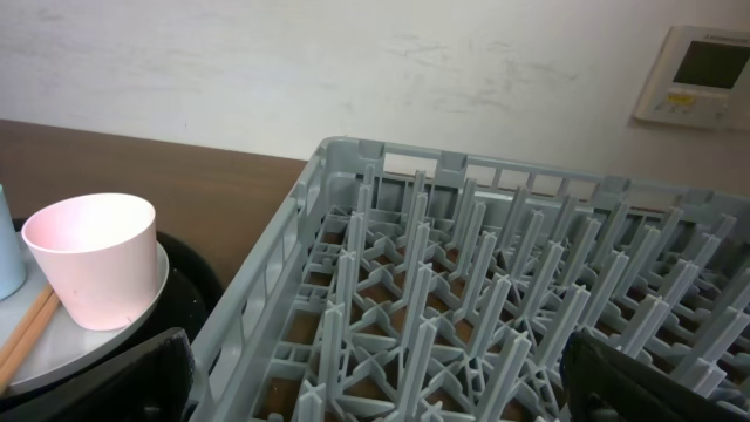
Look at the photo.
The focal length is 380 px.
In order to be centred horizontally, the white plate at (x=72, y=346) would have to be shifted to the right.
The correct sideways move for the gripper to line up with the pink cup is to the left.
